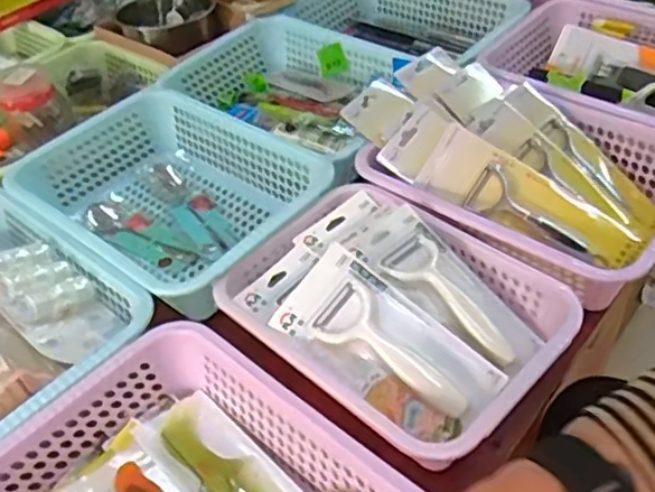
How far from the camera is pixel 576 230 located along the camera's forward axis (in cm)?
70.6

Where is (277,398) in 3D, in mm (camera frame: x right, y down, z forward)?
(-40, 123, 566)

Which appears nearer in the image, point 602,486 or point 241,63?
point 602,486

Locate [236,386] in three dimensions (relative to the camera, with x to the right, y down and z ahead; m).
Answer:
(-0.077, 0.120, 0.601)

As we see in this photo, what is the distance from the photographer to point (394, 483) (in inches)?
19.66

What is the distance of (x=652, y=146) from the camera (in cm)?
76.7

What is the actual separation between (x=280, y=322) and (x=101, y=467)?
0.19m

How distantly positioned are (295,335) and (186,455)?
0.14 meters

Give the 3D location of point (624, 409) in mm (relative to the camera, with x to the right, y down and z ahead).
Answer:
(137, 75, 315)

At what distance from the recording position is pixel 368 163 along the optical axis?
769 mm

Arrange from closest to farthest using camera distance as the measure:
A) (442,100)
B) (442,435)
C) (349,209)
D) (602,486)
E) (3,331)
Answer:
1. (602,486)
2. (442,435)
3. (3,331)
4. (349,209)
5. (442,100)

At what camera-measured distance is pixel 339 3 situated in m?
1.17

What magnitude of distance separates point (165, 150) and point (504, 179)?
1.512 feet

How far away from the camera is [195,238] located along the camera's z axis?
0.83 metres

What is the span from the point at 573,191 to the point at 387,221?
209mm

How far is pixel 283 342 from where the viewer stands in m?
0.62

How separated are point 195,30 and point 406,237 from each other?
0.57 m

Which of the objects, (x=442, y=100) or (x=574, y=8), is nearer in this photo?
(x=442, y=100)

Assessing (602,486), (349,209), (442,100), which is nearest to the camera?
(602,486)

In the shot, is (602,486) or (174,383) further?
(174,383)

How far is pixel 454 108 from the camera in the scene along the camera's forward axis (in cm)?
81.8

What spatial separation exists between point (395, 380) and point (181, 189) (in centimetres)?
42.2

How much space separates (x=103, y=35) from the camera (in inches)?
42.81
